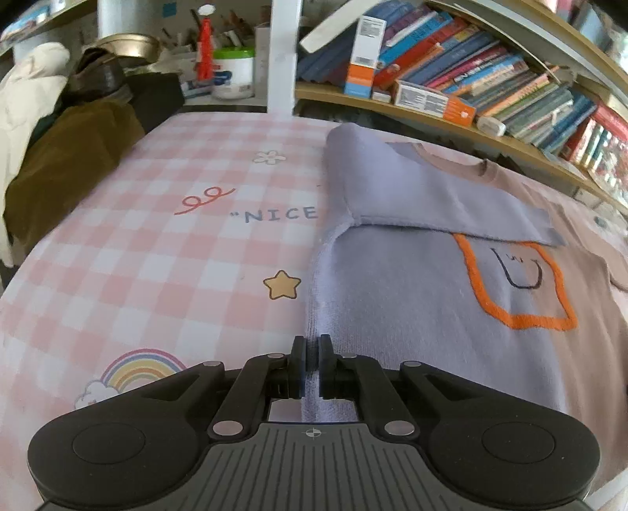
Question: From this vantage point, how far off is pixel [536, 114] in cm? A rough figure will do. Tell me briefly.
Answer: Around 41 centimeters.

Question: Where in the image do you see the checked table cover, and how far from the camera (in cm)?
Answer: [165, 236], 22 centimeters

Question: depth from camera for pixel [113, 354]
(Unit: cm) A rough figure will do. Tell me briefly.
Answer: Pixel [113, 354] sits about 15 centimeters away.

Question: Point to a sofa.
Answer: I don't see any sofa in this image.

